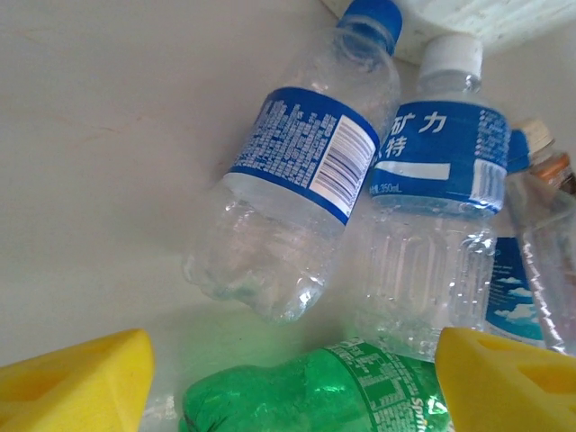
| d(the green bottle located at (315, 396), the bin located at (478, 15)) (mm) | 184 |
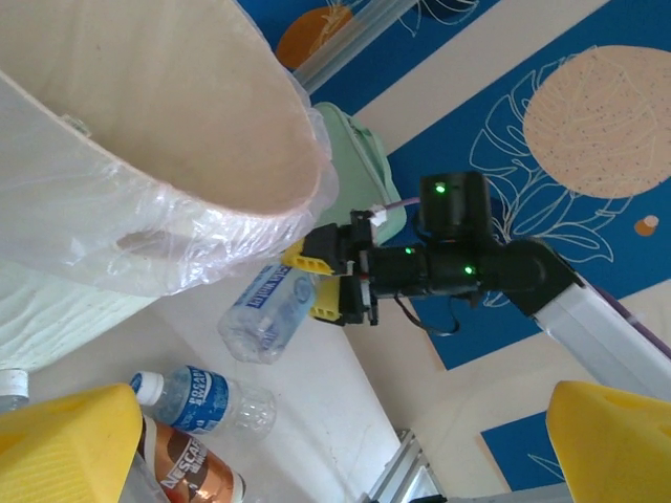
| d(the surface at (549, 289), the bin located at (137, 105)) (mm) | 414 |
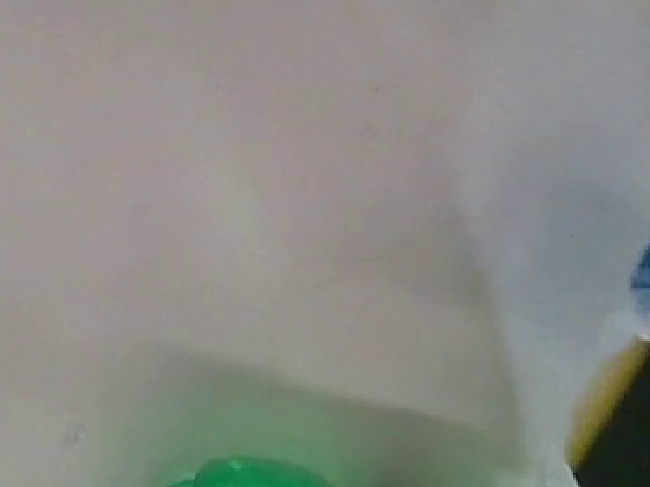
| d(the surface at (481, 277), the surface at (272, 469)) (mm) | 101 |
